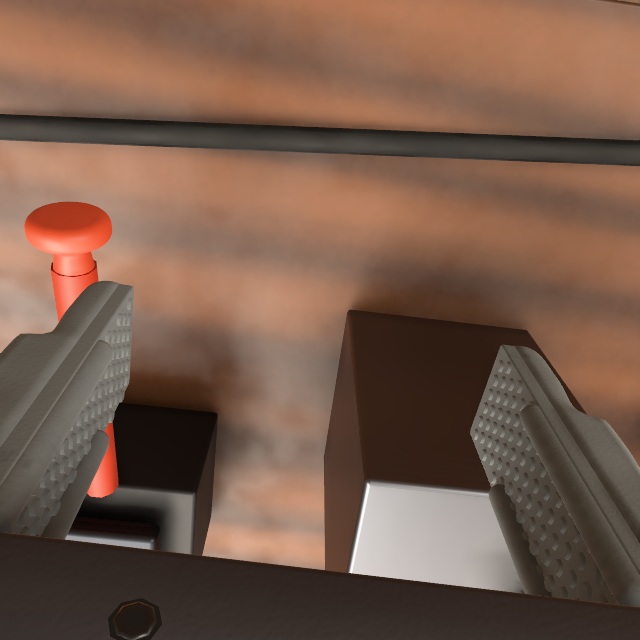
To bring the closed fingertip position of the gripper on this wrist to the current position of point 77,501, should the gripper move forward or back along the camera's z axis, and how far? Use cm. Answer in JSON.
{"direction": "back", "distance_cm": 4.2}

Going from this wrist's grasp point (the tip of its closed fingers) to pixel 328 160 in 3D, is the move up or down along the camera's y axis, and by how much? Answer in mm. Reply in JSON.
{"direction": "up", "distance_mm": 88}

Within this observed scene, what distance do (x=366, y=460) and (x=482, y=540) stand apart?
4.9 cm

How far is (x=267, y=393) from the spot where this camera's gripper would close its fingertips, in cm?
19.8

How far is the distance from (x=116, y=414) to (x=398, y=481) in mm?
196

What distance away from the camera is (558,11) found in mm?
264

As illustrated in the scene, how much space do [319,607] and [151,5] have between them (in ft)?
0.892

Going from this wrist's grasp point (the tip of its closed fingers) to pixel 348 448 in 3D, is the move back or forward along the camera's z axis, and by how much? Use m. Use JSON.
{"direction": "forward", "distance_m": 0.097}

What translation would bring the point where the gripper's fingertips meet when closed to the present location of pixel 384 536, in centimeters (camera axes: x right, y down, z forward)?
(2.4, 6.4, 5.4)

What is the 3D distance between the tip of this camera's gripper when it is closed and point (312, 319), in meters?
0.174

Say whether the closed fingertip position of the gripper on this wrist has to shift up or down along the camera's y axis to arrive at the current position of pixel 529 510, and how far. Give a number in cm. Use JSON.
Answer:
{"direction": "down", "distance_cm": 2.8}

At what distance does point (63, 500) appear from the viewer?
0.358 feet

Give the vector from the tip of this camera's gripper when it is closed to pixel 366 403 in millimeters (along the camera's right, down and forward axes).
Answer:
(20, 22, 86)

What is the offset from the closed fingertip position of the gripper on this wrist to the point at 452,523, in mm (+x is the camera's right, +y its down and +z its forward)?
(47, 58, 52)

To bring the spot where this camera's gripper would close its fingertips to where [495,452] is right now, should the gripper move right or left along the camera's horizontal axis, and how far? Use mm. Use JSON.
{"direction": "right", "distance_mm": 44}

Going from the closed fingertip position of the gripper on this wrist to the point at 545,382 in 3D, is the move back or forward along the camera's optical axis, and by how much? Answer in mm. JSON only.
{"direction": "back", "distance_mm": 18}

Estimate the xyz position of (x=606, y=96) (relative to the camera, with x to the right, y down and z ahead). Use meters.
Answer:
(0.133, -0.103, 0.279)

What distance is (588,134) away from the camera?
0.938 feet

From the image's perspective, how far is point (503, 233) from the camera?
0.306 metres

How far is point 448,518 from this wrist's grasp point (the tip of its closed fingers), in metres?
0.088
